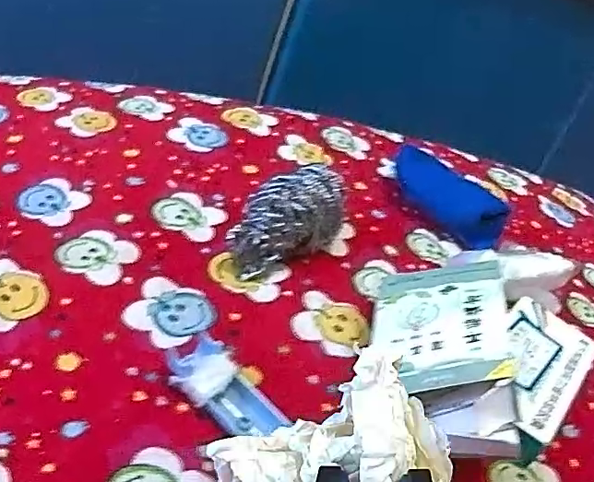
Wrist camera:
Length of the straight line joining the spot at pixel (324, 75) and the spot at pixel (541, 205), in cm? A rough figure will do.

32

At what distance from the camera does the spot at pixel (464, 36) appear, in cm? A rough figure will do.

67

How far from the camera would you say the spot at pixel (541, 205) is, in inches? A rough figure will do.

17

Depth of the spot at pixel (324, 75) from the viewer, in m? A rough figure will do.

0.66

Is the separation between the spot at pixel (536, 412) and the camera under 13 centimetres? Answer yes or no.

No.

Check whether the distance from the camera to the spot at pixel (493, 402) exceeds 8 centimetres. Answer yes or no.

Yes.

